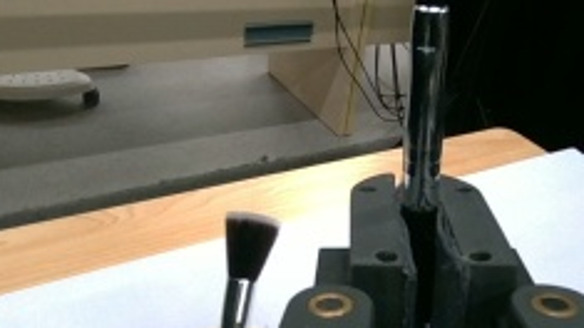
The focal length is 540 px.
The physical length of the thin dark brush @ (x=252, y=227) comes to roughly 30 millimeters.
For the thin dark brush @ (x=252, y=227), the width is 20 millimeters.
